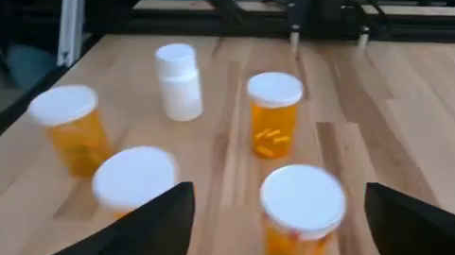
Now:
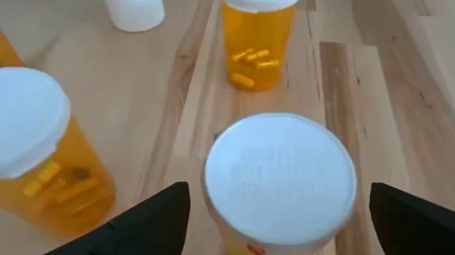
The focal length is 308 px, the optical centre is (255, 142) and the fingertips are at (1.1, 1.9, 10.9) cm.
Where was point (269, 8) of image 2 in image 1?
[282, 105]
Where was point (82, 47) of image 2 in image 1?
[147, 133]
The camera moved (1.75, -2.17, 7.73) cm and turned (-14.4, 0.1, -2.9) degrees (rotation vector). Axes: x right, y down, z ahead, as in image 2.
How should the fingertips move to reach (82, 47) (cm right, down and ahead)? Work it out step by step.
Same point in image 1: (147, 133)
Lens distortion: small
With the camera's turn undone = (147, 133) rotated by (14.4, -0.1, 2.9) degrees = (144, 47)
Shift in x = 144 - 82 = 62 px
Pixels from centre = 144 - 255 = -111 px
Depth = (focal length * move right - pixels from centre * move ahead) / shift = (308 * 1.75 - (-111) * 7.73) / 62 = (539 - (-858.03)) / 62 = 1397.03 / 62 = 22.5 cm
Right of the camera = (x - centre x) * depth / focal length = (82 - 255) * 22.5 / 308 = -12.6 cm
Down from the camera = (y - centre y) * depth / focal length = (47 - 142) * 22.5 / 308 = -6.9 cm
Offset = (right, down, depth) - fingertips = (-12.6, -6.9, 22.5) - (1.1, 1.9, 10.9) = (-13.7, -8.8, 11.6) cm
Between the fingers? no
